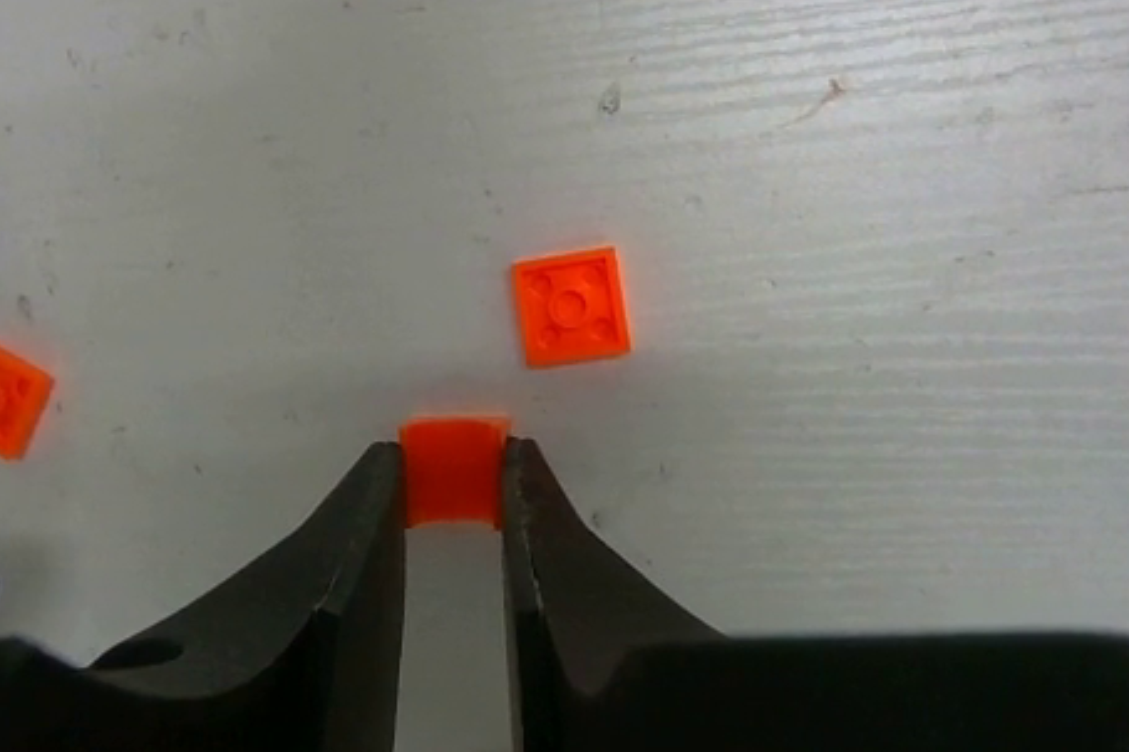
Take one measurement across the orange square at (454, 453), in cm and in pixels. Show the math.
True span ~ 1.6 cm
Endpoints: (454, 418), (454, 519)
Span in the image = 519 - 418 = 101 px
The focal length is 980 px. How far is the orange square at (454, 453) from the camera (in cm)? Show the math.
Distance = focal length * true span / span in the image = 980 * 1.6 / 101 = 15.5 cm
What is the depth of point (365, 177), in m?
0.16
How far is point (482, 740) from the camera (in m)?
0.16
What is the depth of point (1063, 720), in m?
0.03
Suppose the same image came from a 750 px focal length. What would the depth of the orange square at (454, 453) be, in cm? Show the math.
Distance = focal length * true span / span in the image = 750 * 1.6 / 101 = 11.9 cm
